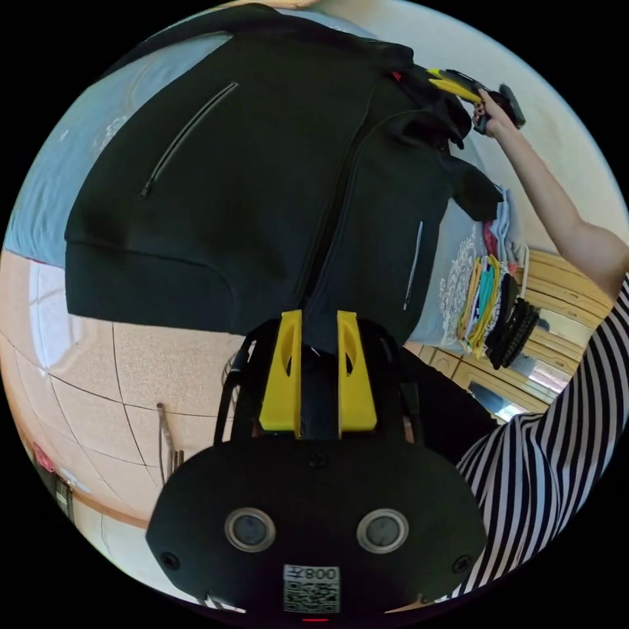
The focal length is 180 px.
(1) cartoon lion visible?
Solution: nope
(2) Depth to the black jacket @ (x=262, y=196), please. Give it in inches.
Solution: about 6.6 inches
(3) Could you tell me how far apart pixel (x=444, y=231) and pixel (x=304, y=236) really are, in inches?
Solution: about 18.3 inches
